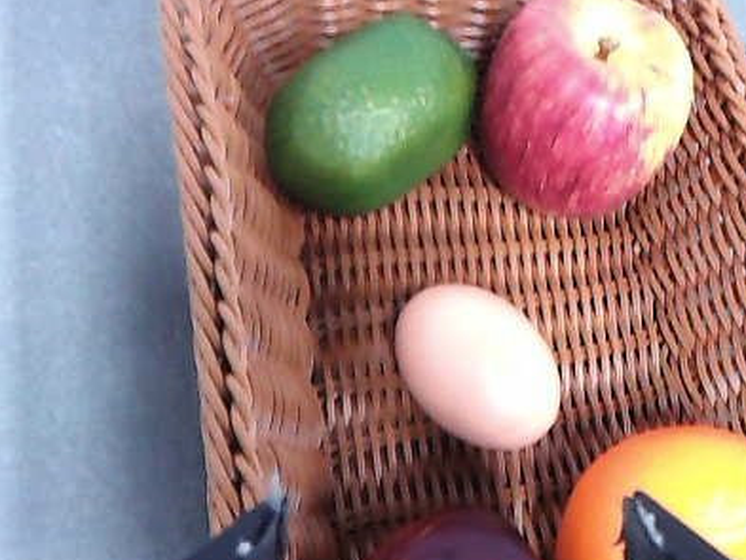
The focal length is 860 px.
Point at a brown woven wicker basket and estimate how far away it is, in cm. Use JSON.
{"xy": [682, 306], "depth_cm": 31.7}
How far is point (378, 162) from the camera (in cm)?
27.6
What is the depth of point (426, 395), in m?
0.269
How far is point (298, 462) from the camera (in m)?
0.256
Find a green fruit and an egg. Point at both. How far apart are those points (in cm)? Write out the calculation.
Green fruit: at (371, 116), depth: about 27.0 cm
Egg: at (475, 363), depth: about 26.2 cm
Gap across the image: about 8.4 cm
Depth gap = 27.0 - 26.2 = 0.8 cm
Distance = sqrt(gap across the image^2 + depth gap^2) = sqrt(8.4^2 + 0.8^2) = 8.4 cm
